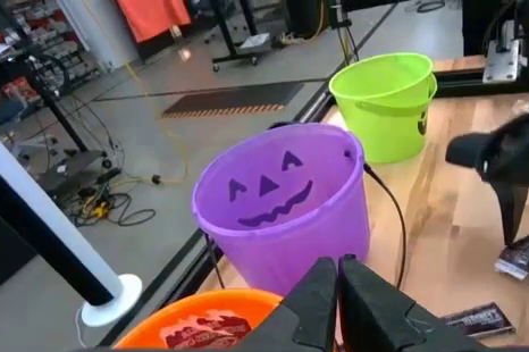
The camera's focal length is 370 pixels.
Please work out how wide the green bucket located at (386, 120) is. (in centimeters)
12.5 centimeters.

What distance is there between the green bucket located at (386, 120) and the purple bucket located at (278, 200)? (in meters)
0.179 meters.

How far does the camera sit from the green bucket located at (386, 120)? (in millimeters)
490 millimeters.

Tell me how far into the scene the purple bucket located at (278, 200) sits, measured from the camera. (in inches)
18.2 inches.

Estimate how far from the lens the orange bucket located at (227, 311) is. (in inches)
9.9 inches.

